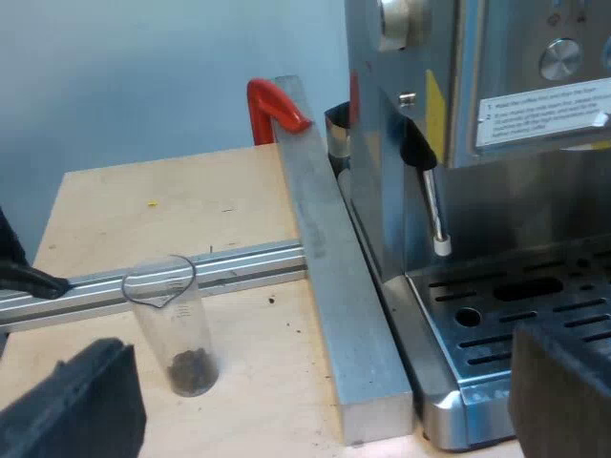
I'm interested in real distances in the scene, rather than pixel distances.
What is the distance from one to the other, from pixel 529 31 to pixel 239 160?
526 millimetres

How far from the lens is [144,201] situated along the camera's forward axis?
2.255ft

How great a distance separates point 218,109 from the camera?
124.3cm

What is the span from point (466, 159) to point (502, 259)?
0.21m

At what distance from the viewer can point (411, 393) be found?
39.4 cm

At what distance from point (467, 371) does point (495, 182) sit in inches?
5.71

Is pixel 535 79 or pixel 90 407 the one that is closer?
pixel 90 407

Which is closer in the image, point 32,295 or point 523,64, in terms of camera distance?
point 523,64

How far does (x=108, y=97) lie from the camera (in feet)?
3.91

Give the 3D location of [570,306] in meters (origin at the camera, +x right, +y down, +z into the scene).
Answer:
(0.191, 0.047, 0.433)

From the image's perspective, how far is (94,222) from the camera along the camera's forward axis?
66.2 cm

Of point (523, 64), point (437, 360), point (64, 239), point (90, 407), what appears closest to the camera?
point (90, 407)

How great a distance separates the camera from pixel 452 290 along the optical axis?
1.491 feet

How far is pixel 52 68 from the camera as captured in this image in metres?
1.14

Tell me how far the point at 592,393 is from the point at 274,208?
57.6 centimetres

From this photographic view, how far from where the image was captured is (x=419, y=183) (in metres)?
0.42

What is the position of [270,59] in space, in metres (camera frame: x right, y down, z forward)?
(-0.087, -0.378, 1.193)

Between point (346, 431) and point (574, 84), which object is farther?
point (346, 431)

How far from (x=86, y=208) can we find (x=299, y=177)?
0.27 metres

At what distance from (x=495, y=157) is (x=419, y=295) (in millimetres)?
186

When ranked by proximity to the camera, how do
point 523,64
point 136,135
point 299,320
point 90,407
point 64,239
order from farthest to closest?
point 136,135
point 64,239
point 299,320
point 523,64
point 90,407

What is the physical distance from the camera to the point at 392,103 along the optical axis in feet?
1.28

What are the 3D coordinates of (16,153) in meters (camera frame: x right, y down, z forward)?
(-0.630, -0.192, 1.241)
